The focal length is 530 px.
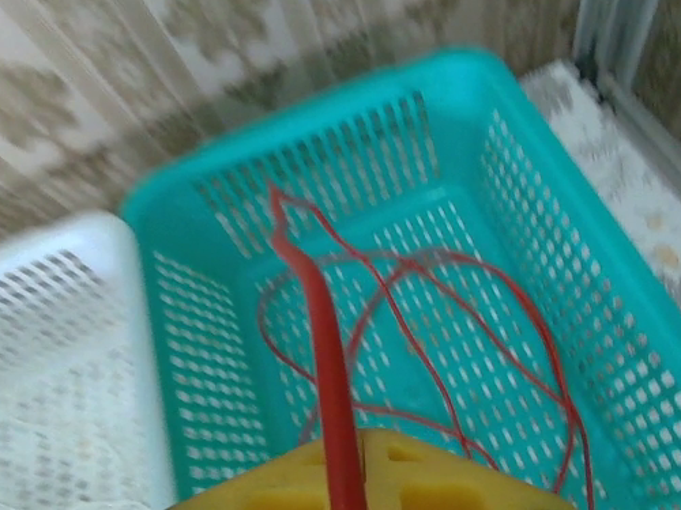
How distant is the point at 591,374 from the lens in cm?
30.9

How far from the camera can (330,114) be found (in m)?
0.348

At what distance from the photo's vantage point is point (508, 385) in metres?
0.338

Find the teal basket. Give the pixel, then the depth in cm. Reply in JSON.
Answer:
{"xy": [169, 248], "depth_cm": 35.7}

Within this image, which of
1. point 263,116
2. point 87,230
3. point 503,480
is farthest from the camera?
point 263,116

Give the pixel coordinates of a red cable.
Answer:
(326, 363)

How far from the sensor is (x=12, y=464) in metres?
0.395

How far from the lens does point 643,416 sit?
26.8 cm

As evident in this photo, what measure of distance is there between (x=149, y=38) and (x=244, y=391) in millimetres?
233

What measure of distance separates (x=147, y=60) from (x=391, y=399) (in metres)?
0.272

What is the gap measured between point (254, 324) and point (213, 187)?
10.6 centimetres

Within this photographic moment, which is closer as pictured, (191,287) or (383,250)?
(191,287)

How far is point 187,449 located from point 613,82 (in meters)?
0.431

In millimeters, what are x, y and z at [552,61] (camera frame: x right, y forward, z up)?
(189, 467, 173)

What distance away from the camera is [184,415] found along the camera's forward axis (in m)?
0.289

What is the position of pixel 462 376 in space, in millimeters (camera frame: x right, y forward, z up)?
(80, 348, -80)

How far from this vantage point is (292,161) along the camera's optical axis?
367 mm

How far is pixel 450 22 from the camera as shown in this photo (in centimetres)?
39.8

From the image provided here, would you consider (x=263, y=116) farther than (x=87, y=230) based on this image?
Yes
